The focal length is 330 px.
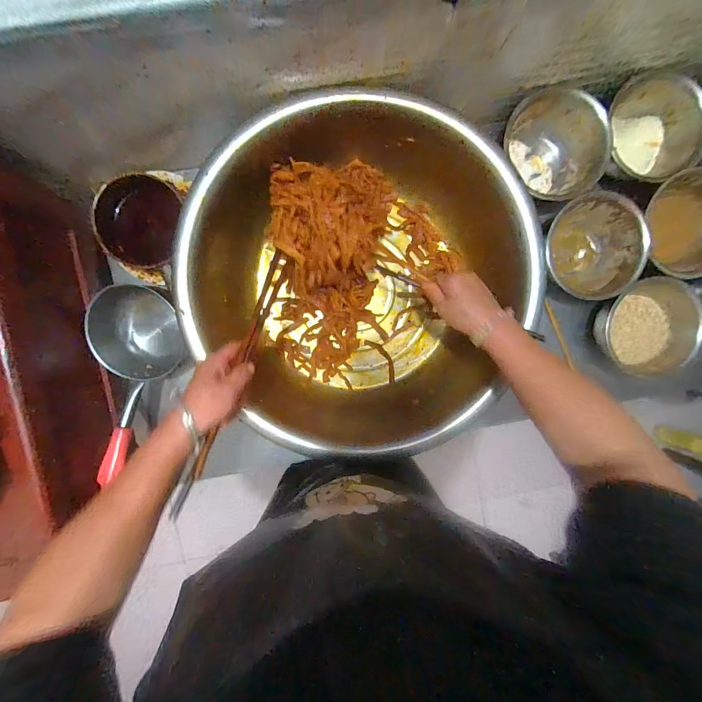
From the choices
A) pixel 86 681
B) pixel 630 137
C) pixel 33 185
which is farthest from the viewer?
pixel 630 137

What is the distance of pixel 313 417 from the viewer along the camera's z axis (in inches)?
26.93

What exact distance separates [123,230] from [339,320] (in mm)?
419

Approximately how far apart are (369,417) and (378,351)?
138 millimetres

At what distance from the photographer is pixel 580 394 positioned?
1.214ft

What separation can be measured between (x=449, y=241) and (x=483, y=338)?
28.6cm

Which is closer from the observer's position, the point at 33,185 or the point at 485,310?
the point at 485,310

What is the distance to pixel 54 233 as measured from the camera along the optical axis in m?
0.539

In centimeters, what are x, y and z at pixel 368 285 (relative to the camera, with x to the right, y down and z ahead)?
(3.2, -12.5, 63.4)

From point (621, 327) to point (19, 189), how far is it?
1093 mm

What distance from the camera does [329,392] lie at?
0.680 m

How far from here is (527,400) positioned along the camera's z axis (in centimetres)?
39.7

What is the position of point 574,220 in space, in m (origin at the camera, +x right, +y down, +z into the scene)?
(0.434, -0.254, 0.648)

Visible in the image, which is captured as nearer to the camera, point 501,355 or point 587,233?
point 501,355

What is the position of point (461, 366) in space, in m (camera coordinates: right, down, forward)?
(0.217, 0.030, 0.657)

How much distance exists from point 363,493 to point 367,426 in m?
0.326

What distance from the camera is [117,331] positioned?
2.018 ft

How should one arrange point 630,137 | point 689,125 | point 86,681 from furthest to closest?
point 630,137, point 689,125, point 86,681

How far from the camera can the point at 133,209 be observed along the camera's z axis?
59.8cm

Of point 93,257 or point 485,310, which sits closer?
point 485,310

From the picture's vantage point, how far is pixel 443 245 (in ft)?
2.116

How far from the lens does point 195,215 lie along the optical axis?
48.7 centimetres

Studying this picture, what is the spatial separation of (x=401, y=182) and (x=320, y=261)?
26.1 cm
